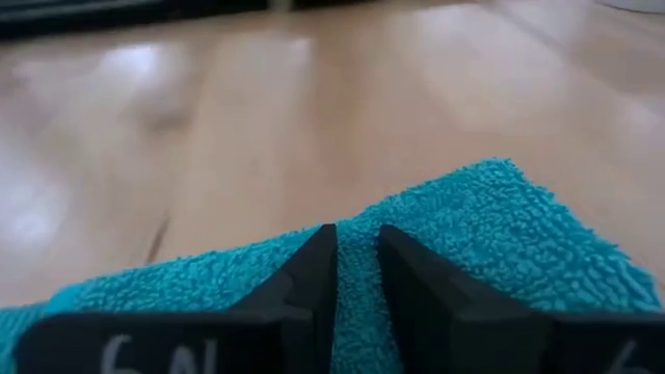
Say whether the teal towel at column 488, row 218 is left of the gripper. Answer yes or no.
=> No
